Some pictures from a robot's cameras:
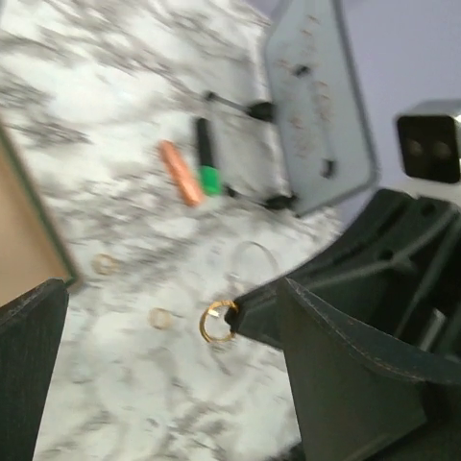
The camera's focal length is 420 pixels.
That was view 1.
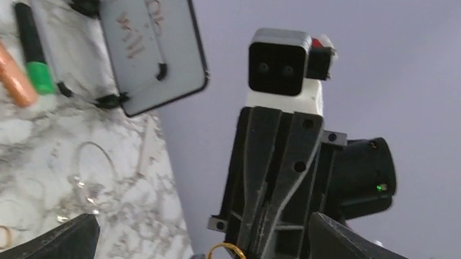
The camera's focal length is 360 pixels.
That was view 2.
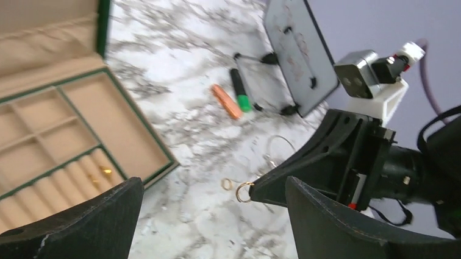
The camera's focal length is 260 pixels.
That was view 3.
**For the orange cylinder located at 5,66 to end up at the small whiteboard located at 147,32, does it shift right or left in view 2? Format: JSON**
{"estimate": "right"}

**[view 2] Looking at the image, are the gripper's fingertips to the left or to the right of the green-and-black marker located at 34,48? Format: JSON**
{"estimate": "right"}

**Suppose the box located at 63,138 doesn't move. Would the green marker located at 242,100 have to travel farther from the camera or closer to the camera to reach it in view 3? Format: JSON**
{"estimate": "closer"}

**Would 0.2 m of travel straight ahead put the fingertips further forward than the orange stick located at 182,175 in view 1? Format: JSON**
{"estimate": false}

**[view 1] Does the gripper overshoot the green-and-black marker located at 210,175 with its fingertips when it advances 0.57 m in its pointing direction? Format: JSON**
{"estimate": true}

